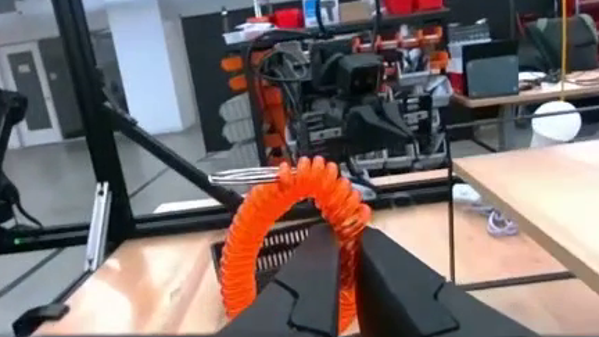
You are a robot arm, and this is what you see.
Taking depth into account, the surface at (211, 36) and the surface at (14, 28) are 2.2 metres apart.
Taking depth into account, the surface at (301, 27) and the surface at (555, 266) are 2.0 metres apart.
Taking depth into account, the surface at (27, 27) and the surface at (552, 308) are 5.2 metres apart.
The surface at (27, 27) has a depth from the camera of 4.4 metres.
